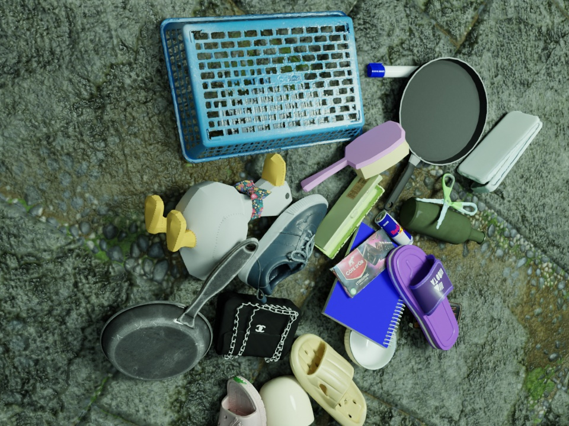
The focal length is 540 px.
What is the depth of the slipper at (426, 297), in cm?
114.9
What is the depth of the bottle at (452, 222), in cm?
119.2
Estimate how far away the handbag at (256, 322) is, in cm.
102.5
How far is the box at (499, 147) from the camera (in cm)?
122.2
